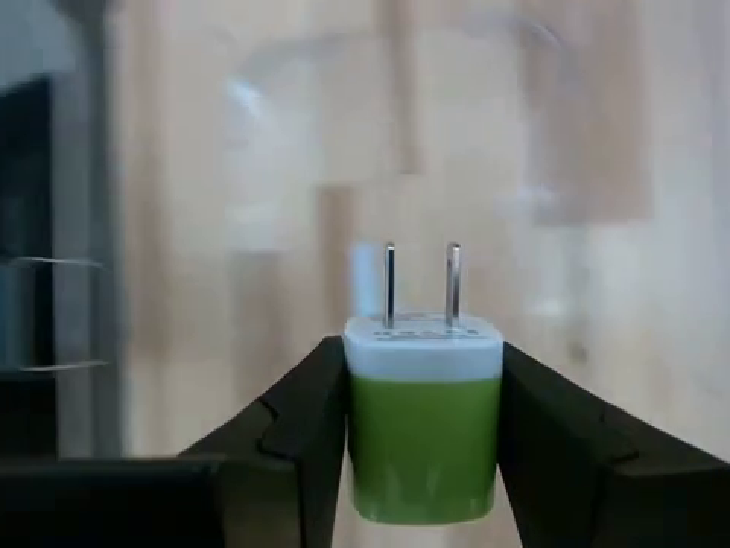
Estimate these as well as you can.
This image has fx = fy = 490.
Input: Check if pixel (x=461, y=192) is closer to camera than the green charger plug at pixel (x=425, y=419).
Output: nope
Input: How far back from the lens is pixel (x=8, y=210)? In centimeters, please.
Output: about 22.3 centimetres
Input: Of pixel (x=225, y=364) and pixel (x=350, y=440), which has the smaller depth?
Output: pixel (x=350, y=440)
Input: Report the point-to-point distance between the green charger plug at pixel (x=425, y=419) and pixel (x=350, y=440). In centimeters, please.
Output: about 1.6 centimetres
